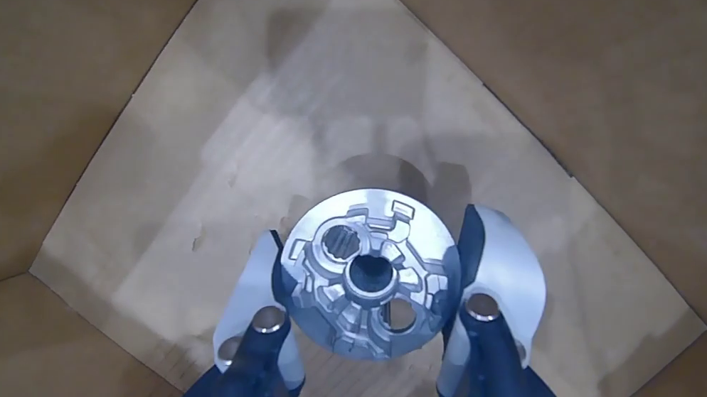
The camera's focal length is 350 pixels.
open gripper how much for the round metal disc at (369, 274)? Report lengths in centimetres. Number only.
5.3
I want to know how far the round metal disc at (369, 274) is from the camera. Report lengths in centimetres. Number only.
10.3
